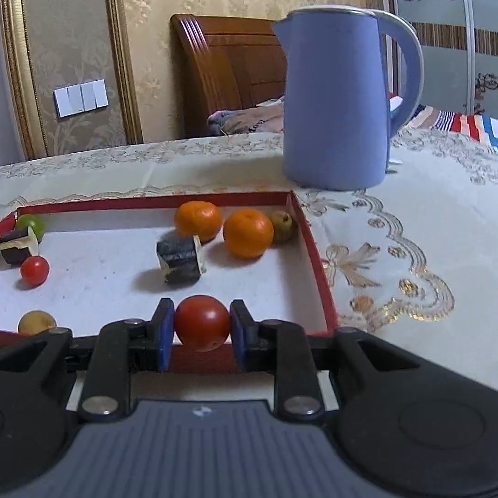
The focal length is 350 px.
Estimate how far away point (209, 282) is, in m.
0.275
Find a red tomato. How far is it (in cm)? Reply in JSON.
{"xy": [203, 325], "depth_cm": 13.0}
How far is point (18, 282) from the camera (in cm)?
29.9
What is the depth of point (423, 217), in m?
0.328
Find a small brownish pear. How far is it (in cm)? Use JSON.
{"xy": [283, 227], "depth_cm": 30.2}
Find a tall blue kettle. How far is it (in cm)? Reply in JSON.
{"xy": [336, 101], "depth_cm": 37.8}
